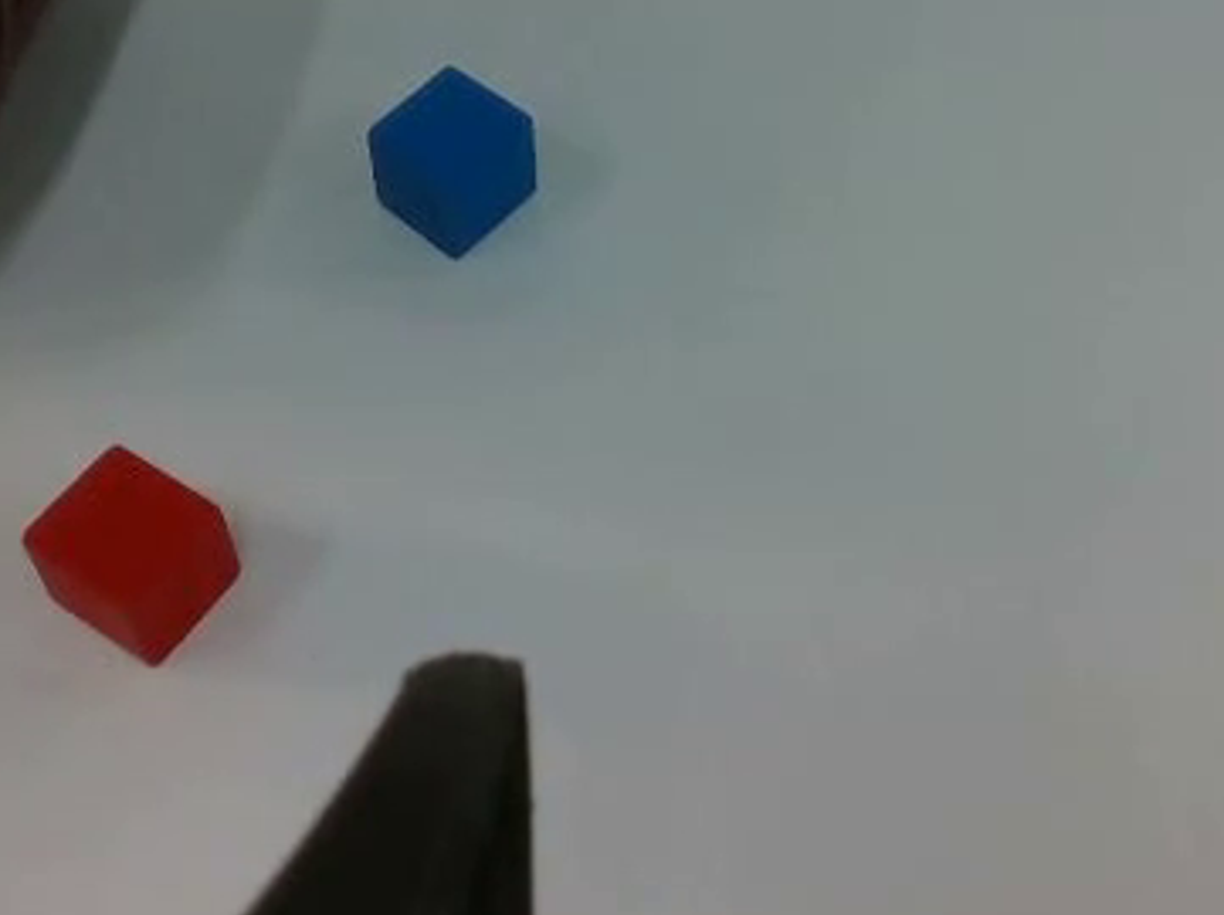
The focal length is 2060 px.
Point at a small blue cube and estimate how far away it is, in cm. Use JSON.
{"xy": [452, 164], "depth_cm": 49.1}
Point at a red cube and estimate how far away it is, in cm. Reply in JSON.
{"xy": [133, 554], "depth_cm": 42.3}
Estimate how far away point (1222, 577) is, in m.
0.445
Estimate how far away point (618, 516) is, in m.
0.459
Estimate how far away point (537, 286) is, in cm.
50.2
